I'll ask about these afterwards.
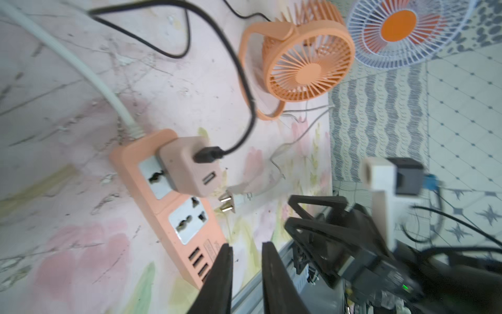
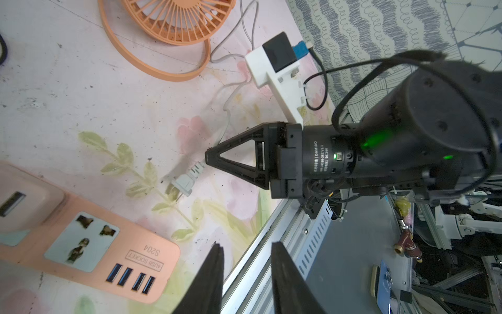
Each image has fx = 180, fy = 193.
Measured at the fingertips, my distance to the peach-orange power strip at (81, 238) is 14.3 cm.
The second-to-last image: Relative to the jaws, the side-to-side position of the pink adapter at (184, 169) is 4.4 cm left.
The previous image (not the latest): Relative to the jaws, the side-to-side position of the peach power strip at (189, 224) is 5.6 cm left.
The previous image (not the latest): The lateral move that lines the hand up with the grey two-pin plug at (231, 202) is 2.3 cm left.
